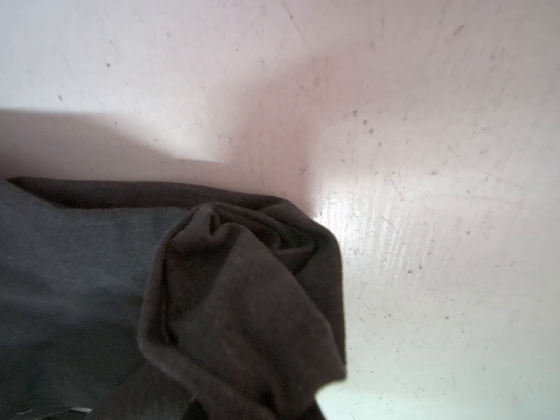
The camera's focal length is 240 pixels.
Camera distance of pixel column 377, row 221? Tell me briefly. -> Approximately 13.5 centimetres.
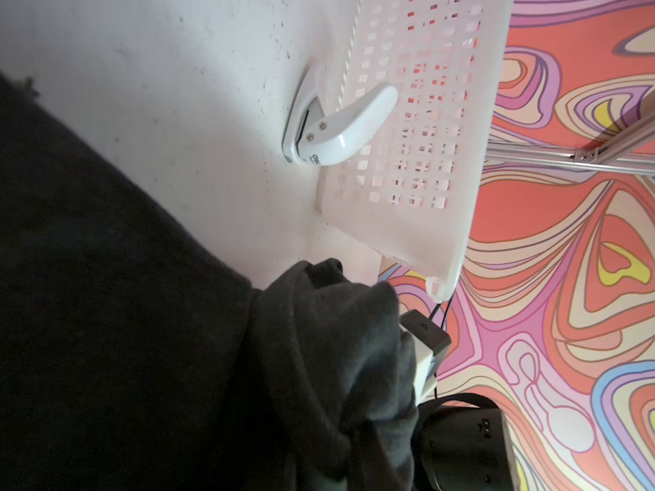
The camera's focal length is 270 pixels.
Camera distance of pixel column 471, row 273? Tell me briefly. -> Approximately 71.9 centimetres.
